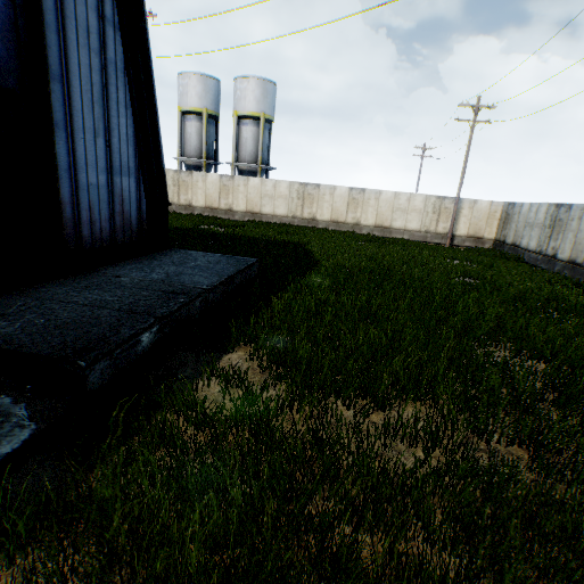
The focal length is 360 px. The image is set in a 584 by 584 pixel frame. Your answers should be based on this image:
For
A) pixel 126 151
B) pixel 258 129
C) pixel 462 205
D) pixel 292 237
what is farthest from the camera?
pixel 258 129

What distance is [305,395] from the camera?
516 cm

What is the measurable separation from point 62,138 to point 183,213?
25.3m

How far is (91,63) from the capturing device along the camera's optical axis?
876 centimetres

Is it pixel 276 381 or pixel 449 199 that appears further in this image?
pixel 449 199

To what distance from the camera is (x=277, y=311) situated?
8749mm

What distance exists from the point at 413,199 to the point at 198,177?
18.1 m

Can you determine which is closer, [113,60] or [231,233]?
[113,60]

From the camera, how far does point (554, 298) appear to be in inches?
503

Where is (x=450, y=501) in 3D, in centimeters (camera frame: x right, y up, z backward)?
(158, -209, -352)

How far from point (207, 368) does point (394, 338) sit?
11.9ft

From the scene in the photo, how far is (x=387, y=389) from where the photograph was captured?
5675 mm

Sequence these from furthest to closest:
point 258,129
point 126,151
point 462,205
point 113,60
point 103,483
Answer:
point 258,129 → point 462,205 → point 126,151 → point 113,60 → point 103,483

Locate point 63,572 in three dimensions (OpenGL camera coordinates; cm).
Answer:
(-165, -202, -259)

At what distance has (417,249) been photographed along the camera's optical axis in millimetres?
21196

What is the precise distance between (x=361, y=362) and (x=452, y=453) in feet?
7.49

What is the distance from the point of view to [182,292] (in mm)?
7911

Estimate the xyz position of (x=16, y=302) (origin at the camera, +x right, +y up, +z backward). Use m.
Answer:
(-4.77, -0.18, -6.42)

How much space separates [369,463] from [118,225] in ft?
31.1

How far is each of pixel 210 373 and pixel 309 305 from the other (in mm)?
4178

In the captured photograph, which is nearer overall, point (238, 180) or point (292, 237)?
point (292, 237)

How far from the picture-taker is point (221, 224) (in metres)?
25.9

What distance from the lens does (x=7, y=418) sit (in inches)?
160
